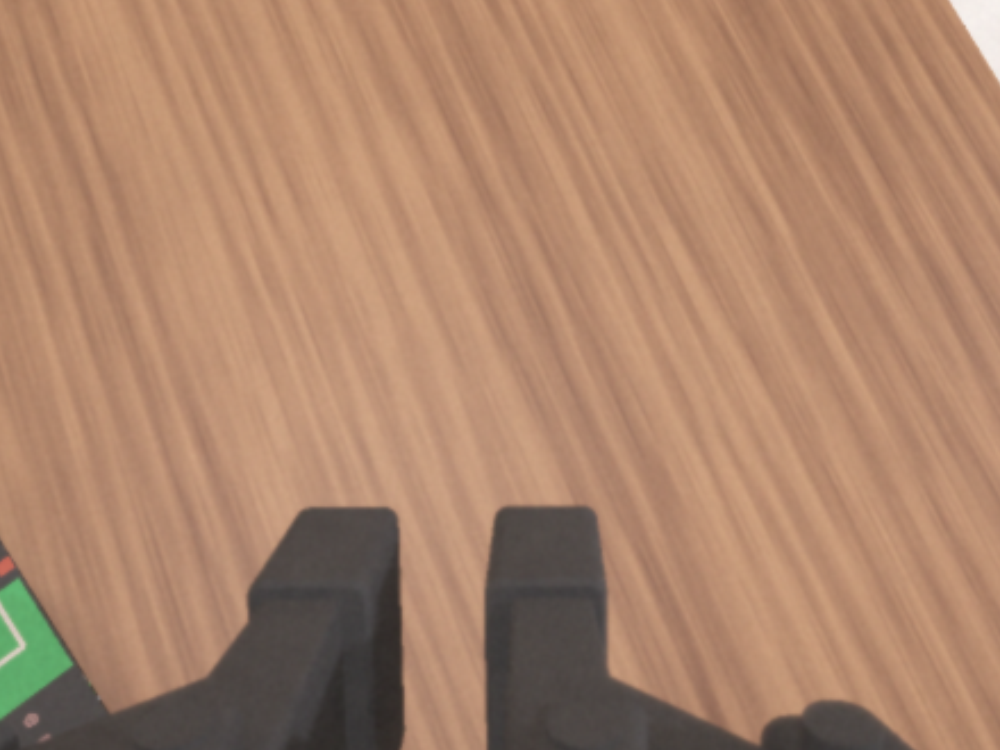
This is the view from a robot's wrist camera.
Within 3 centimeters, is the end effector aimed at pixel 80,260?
no

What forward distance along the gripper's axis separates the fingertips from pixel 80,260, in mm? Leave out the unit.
35

